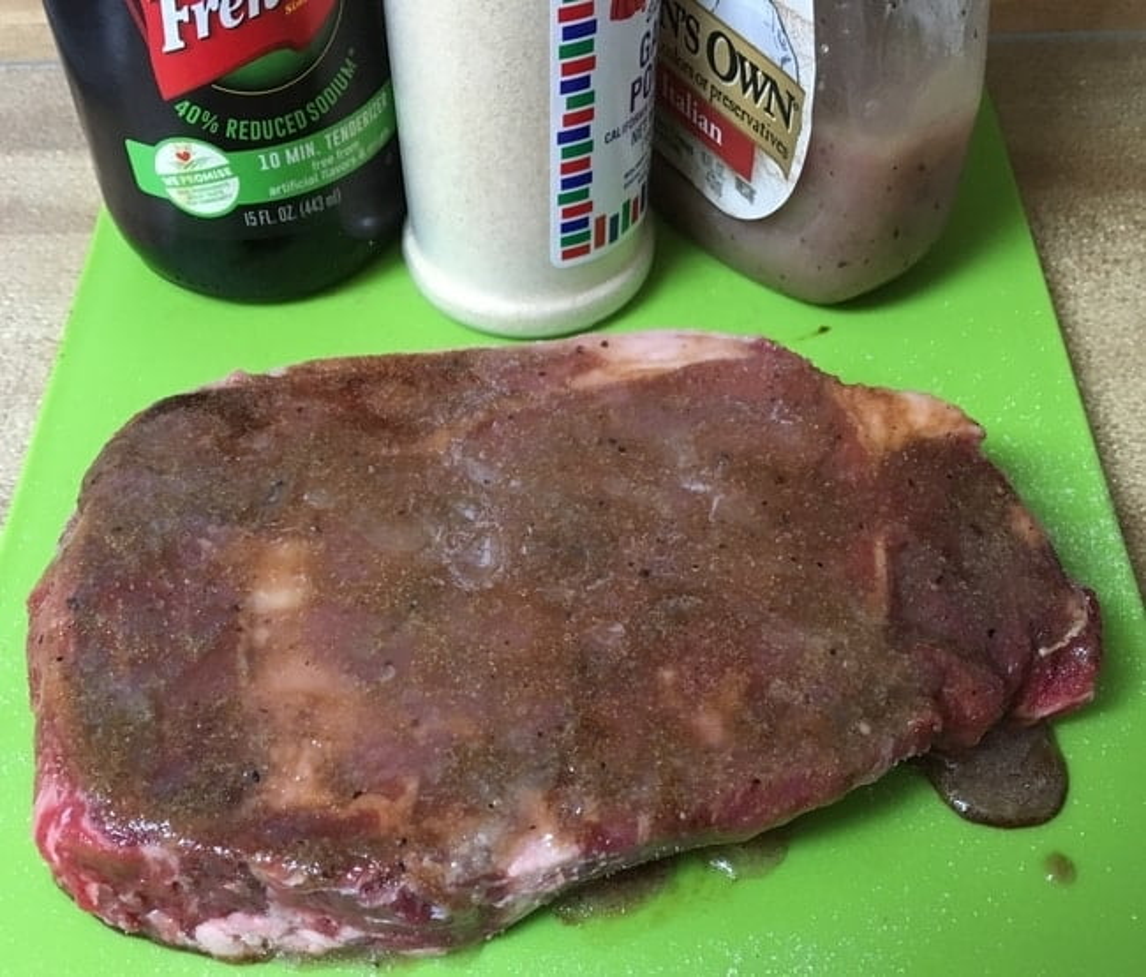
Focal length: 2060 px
1. How wide is the raw steak at (515, 633), so I know how far to open the claw (m)? Round it.
0.11
2. What is the real-world size of the raw steak at (515, 633) at its longest (m)? Round it.
0.21
3. How distant is the raw steak at (515, 633) from the green bottle label at (263, 164) (m)? Round it.
0.13
